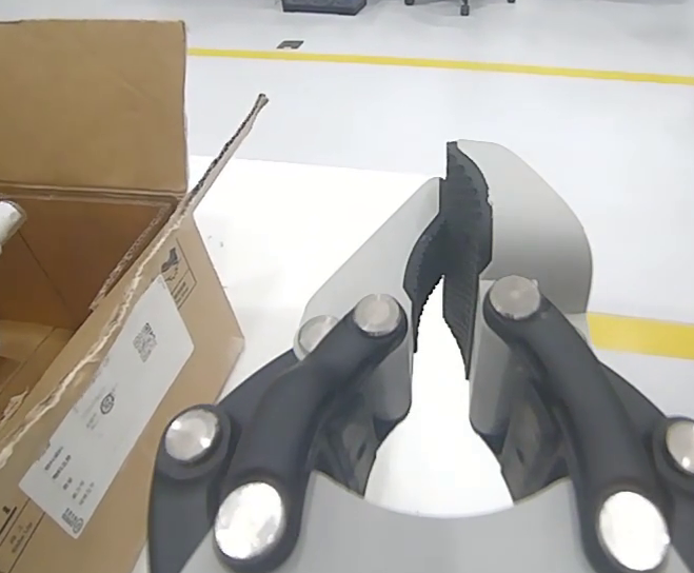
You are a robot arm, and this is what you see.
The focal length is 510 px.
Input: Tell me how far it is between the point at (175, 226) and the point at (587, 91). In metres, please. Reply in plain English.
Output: I'd say 2.06 m.
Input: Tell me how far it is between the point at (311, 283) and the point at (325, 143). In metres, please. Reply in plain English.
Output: I'd say 1.36 m.
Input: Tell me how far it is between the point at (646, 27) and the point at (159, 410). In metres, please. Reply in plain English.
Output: I'd say 2.82 m.
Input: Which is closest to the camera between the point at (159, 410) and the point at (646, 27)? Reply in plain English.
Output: The point at (159, 410) is closer.
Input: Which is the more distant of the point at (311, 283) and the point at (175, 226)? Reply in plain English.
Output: I think the point at (311, 283).
